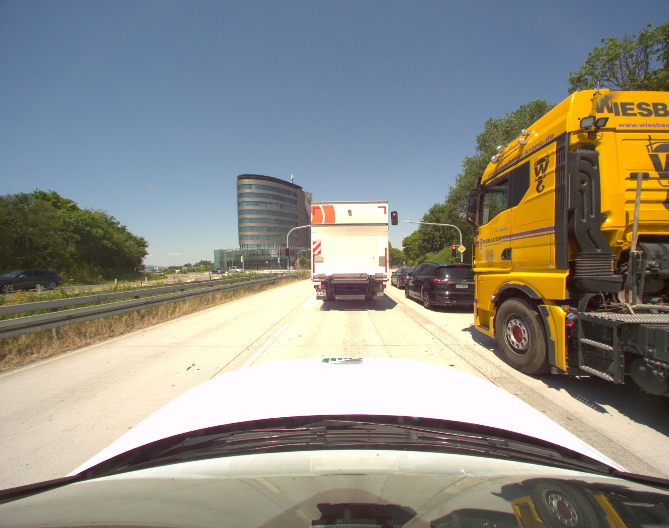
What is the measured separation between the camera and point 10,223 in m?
20.8

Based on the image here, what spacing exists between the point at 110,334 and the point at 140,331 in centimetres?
55

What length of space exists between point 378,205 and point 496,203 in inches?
166

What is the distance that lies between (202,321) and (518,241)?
25.0 feet

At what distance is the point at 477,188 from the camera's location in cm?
470

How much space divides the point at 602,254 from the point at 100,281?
134 ft

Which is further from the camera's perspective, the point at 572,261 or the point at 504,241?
the point at 504,241

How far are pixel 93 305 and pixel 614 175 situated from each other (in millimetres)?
10271

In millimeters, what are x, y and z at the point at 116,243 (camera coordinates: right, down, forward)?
(-31061, -2590, 34974)

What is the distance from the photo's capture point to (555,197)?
3028 mm

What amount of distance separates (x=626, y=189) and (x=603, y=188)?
0.24 meters

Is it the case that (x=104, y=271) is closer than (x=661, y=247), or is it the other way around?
(x=661, y=247)

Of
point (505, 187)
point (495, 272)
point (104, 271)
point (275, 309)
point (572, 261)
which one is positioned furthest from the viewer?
point (104, 271)

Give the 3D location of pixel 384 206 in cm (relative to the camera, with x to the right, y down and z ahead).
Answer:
(146, -179, 806)

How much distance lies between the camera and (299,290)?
15.3 m

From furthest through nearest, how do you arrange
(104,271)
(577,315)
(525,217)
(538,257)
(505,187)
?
(104,271)
(505,187)
(525,217)
(538,257)
(577,315)

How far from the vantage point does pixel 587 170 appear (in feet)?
9.76

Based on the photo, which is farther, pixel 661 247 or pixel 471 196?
pixel 471 196

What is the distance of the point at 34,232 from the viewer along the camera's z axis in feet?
73.4

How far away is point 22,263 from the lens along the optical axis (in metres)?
21.1

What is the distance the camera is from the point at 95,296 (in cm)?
598

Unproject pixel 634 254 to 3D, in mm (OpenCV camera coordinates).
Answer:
(3464, -90, 2942)

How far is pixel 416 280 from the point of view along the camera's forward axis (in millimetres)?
9831
